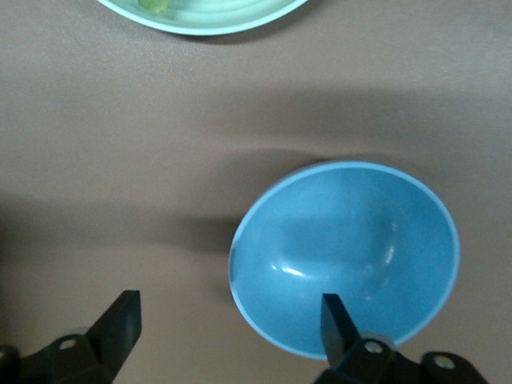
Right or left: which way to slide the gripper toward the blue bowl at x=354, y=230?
right
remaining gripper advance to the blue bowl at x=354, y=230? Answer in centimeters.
7.9
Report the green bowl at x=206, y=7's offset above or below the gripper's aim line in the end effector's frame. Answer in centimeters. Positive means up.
16.5
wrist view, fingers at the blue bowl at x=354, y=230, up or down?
up
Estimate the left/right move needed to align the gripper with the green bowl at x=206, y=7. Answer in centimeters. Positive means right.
-1.6
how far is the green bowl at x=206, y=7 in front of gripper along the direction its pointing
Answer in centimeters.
4.3
